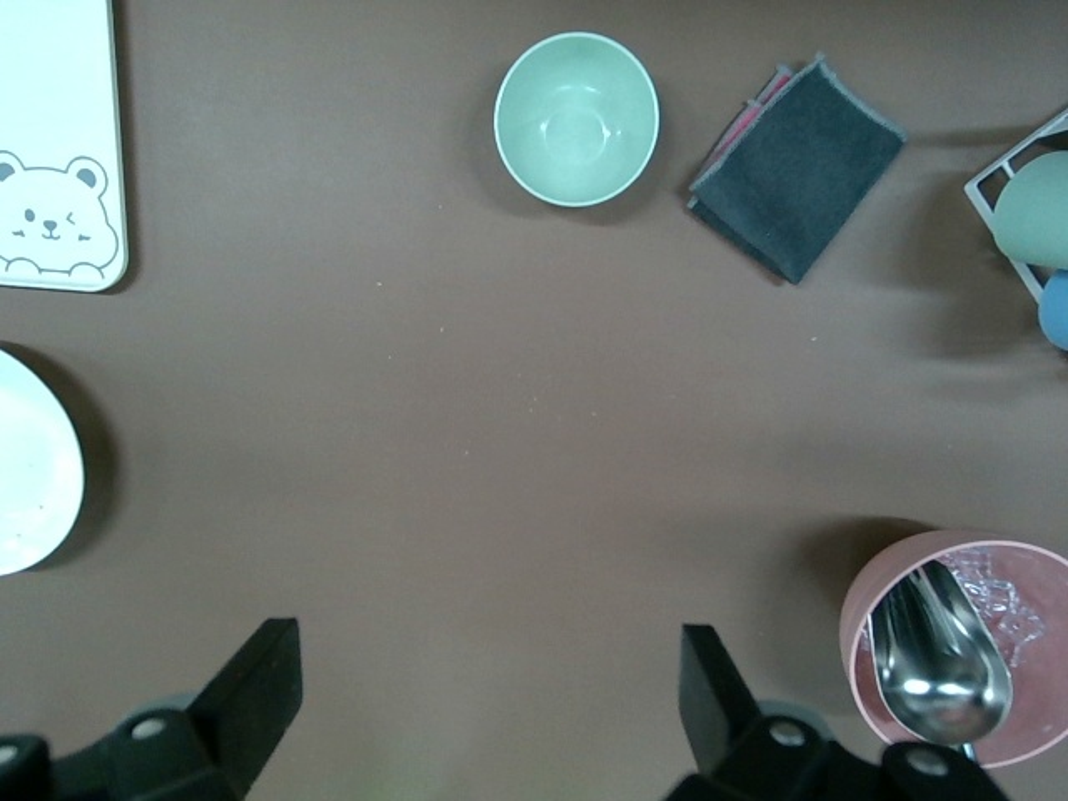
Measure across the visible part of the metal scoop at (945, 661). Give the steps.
True size: about 10.1 cm
Edge pixels: (884, 701), (990, 634)
Size in the image = sqrt((990 - 884)^2 + (701 - 634)^2) = 125 px
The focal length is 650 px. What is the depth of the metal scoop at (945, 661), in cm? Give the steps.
Distance = focal length * true size / size in the image = 650 * 10.1 / 125 = 52.5 cm
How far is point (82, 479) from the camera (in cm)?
57.2
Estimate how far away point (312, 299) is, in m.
0.560
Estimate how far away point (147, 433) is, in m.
0.591
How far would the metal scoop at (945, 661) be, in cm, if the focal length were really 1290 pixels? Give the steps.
Distance = focal length * true size / size in the image = 1290 * 10.1 / 125 = 104.2 cm
